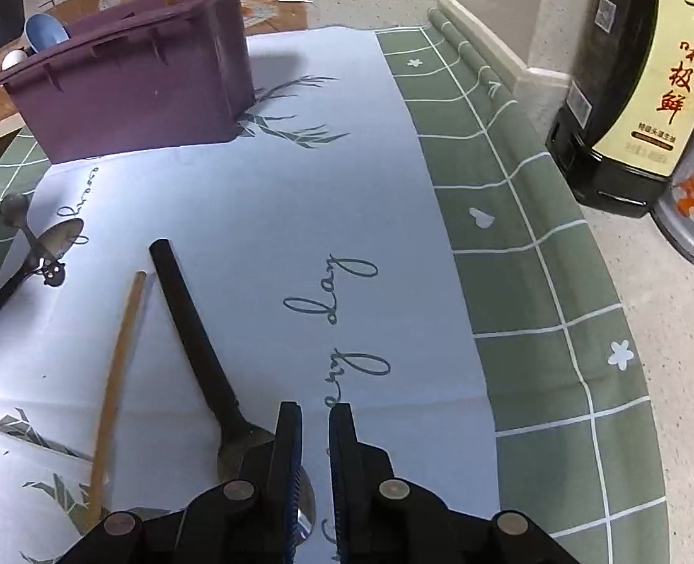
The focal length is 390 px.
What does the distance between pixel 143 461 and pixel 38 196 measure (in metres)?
0.24

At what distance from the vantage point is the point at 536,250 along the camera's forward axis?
0.621 ft

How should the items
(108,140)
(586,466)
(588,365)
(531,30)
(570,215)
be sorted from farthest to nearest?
(108,140) → (531,30) → (570,215) → (588,365) → (586,466)

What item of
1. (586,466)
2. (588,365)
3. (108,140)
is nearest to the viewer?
(586,466)

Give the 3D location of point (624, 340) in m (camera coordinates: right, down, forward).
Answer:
(0.133, 0.024, 0.149)

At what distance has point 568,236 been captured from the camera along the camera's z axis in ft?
0.58

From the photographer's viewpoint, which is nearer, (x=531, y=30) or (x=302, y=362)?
(x=302, y=362)

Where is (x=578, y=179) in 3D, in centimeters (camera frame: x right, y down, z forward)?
(14.9, -6.8, 21.1)

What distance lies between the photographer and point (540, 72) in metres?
0.22

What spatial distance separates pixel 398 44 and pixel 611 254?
0.28 m

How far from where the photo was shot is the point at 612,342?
15.1cm

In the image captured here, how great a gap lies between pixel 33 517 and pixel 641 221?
40.6 centimetres

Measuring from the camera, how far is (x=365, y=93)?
280 millimetres

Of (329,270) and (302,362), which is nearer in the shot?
(302,362)

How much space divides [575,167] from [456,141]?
0.268ft

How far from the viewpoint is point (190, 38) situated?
0.18m

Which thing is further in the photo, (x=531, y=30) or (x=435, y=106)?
(x=435, y=106)

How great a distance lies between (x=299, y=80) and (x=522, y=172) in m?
0.20

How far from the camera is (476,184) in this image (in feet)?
0.73

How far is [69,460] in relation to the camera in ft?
0.43

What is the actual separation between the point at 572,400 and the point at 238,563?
14.9 cm

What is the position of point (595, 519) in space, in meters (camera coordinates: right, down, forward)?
(0.107, 0.094, 0.114)

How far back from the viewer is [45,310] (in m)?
0.18
